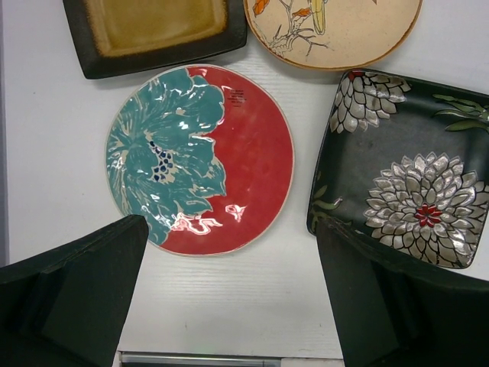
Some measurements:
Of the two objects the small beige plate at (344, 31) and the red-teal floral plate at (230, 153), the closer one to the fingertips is the red-teal floral plate.
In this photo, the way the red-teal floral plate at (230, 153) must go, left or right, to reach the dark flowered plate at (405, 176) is right.
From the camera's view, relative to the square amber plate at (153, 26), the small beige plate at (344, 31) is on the right.
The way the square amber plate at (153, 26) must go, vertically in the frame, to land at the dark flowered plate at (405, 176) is down.
